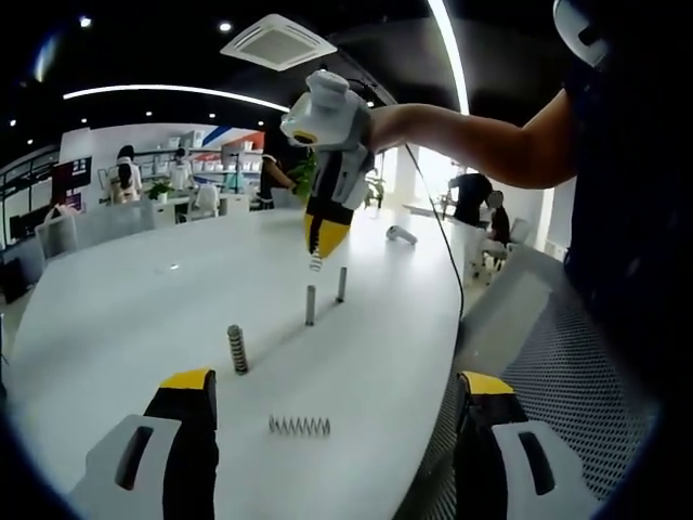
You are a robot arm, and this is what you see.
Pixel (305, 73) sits 281.0 cm from the camera.
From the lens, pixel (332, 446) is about 14.5 cm away.
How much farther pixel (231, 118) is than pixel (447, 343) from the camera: 359.5 cm.
